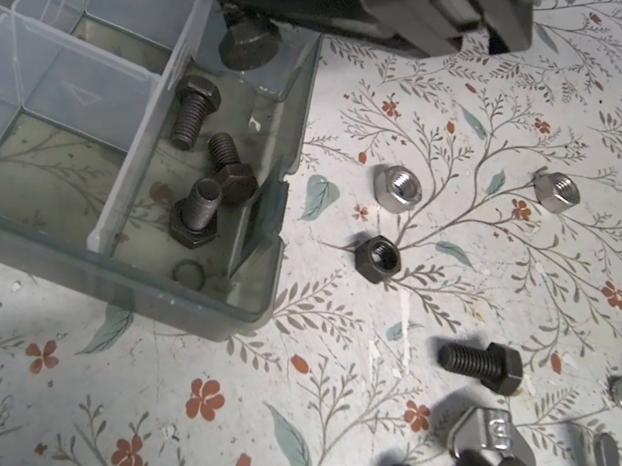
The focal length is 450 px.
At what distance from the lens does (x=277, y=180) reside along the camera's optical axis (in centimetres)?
19.5

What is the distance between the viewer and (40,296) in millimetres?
173

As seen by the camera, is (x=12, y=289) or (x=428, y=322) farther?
(x=428, y=322)

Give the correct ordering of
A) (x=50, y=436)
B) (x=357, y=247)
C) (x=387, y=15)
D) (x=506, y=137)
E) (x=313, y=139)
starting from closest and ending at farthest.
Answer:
(x=387, y=15) < (x=50, y=436) < (x=357, y=247) < (x=313, y=139) < (x=506, y=137)

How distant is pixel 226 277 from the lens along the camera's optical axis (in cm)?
21.5

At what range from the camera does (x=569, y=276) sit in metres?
0.324

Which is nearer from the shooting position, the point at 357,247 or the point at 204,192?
the point at 204,192

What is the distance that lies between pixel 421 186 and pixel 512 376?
11.3 cm

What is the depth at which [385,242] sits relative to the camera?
25.4cm

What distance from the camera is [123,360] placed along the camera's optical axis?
17.9 centimetres

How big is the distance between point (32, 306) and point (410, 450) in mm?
180

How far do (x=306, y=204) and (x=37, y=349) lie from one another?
0.150 meters

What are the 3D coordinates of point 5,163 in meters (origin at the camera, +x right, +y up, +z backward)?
(-0.141, 0.030, -0.186)

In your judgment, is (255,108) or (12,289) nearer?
(12,289)

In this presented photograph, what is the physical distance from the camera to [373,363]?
23.4 centimetres

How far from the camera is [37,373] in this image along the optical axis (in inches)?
6.39

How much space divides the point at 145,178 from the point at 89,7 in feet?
0.337

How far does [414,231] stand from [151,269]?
0.157 m

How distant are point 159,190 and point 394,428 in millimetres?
155

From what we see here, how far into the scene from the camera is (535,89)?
0.405 metres

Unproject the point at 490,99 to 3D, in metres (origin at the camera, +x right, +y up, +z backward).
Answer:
(0.131, 0.095, -0.373)

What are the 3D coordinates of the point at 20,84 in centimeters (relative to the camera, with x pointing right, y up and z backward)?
(-13.1, 6.3, -18.2)

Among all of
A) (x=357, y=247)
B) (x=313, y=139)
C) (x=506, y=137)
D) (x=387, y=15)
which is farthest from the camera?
(x=506, y=137)
